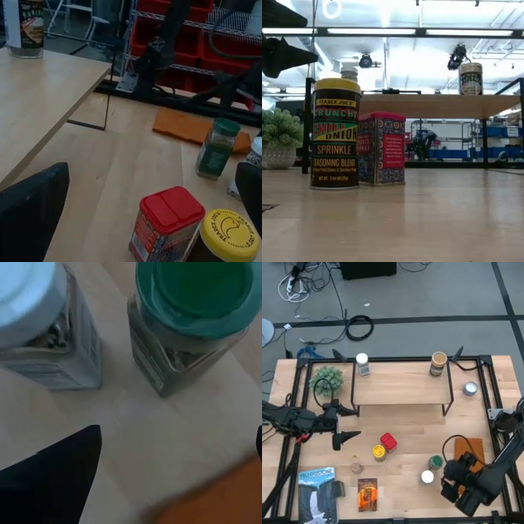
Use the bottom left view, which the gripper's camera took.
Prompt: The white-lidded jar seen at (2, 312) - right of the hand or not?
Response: Nope

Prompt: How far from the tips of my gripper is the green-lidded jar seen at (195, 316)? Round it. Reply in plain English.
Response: The green-lidded jar seen at (195, 316) sits 6 cm from the gripper's fingertips.

